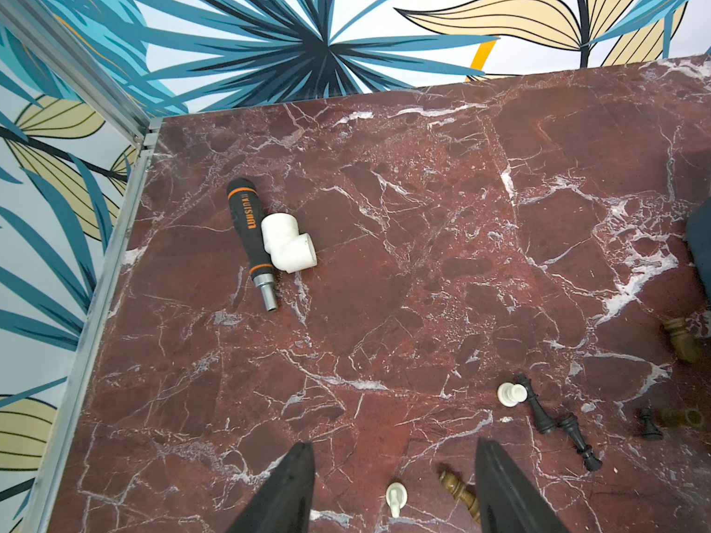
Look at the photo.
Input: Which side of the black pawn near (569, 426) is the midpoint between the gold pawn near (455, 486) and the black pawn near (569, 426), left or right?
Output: left
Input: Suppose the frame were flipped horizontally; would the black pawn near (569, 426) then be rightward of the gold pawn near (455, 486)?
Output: no
